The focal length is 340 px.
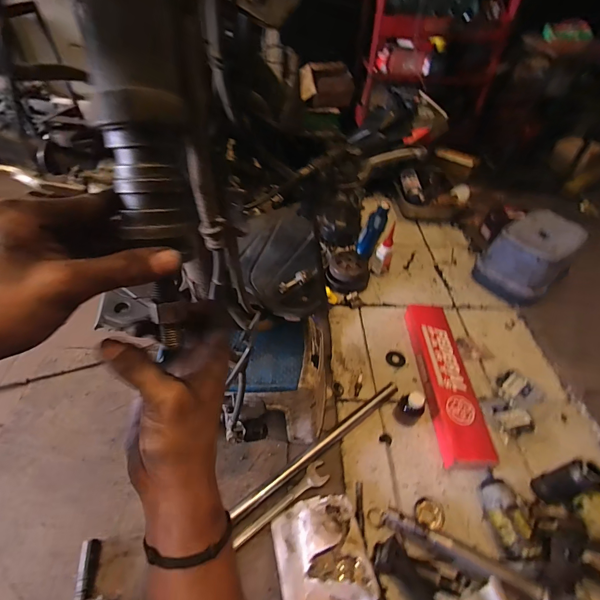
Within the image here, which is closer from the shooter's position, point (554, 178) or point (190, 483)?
point (190, 483)

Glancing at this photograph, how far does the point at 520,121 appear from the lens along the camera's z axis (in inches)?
56.12

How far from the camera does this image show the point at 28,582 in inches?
21.87

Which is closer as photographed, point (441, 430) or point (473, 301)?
point (441, 430)

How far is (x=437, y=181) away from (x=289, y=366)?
121.5cm

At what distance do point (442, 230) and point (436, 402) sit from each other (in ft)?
2.422

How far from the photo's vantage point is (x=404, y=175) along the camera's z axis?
1.369 meters

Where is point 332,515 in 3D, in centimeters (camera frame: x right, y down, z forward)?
(5.8, 39.4, 63.6)

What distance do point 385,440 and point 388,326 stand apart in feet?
1.060

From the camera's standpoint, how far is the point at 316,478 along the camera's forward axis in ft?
2.209

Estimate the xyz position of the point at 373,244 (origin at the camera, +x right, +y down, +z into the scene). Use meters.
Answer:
(0.237, -0.182, 1.099)

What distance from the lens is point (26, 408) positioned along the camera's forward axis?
744 millimetres

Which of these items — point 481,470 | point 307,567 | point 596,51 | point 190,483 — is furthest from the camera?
point 596,51

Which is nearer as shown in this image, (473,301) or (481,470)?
(481,470)

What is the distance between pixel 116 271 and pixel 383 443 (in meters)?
0.710

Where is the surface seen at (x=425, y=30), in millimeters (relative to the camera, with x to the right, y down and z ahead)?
(486, -1049, 1285)

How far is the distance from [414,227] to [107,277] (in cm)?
126.6

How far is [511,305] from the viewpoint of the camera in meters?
1.026

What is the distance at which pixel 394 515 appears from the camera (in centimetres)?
62.7

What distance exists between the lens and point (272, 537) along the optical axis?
0.612 m

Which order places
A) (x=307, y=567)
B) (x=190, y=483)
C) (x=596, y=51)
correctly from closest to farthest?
1. (x=190, y=483)
2. (x=307, y=567)
3. (x=596, y=51)

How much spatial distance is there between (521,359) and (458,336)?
0.217 meters

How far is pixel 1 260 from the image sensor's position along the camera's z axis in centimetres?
16.7
